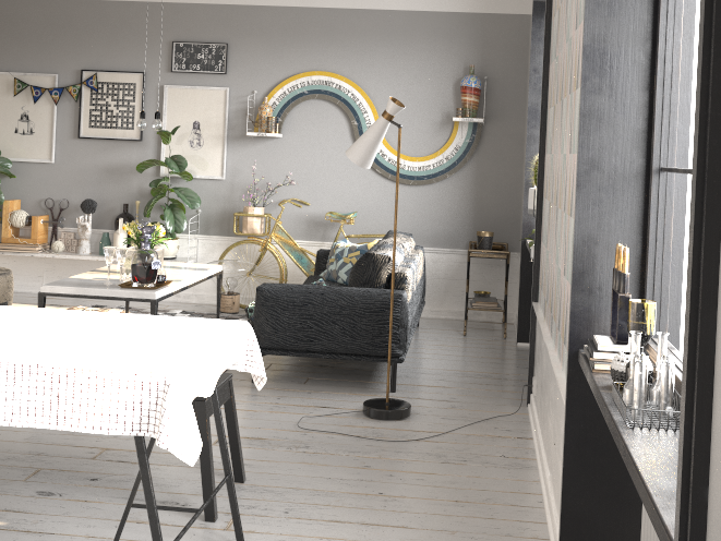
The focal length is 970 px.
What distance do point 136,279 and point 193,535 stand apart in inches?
102

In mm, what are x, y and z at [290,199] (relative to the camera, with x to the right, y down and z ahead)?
(-602, -619, 8353)

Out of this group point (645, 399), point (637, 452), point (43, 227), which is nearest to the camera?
point (637, 452)

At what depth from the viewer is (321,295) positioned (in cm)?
570

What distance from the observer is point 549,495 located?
13.0ft

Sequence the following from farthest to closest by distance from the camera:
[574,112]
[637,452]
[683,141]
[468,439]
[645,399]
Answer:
[468,439] > [574,112] > [683,141] > [645,399] > [637,452]

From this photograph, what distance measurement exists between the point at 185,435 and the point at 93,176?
633 cm

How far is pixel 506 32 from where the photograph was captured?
799cm

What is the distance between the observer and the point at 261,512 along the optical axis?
3.87m

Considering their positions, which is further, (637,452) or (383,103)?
(383,103)

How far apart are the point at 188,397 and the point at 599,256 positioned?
1.37m

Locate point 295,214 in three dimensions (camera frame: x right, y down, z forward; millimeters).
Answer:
(-568, -491, 8420)

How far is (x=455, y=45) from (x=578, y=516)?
5534 mm

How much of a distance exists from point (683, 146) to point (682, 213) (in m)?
0.22

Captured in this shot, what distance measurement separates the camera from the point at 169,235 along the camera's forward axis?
8.27 m

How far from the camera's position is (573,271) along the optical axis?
3.15 m

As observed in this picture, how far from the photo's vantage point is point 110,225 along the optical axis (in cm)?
864

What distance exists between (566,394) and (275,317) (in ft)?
9.08

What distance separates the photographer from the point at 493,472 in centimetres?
441

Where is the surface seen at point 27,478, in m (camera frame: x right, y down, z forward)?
(-1.37, 0.84, 4.15)

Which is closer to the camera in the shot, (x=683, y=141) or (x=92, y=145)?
(x=683, y=141)

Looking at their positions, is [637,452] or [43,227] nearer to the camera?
[637,452]

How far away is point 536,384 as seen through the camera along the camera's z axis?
5.29 metres
